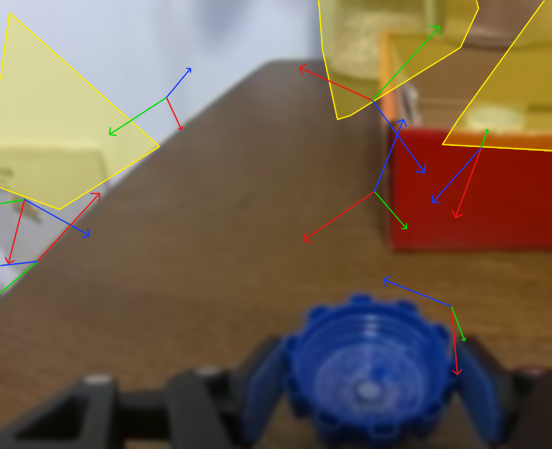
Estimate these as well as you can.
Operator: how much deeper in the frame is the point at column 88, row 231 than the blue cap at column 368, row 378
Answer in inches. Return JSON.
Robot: {"estimate_in": 6.7}
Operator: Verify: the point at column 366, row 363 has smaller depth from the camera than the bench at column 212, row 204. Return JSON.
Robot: {"estimate": true}
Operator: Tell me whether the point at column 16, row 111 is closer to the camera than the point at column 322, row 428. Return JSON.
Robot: {"estimate": false}
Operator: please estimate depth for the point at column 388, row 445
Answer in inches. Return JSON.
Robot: {"estimate_in": 4.9}
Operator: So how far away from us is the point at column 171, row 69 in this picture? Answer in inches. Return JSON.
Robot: {"estimate_in": 28.6}
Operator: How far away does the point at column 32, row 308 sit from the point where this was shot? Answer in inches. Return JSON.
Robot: {"estimate_in": 10.0}
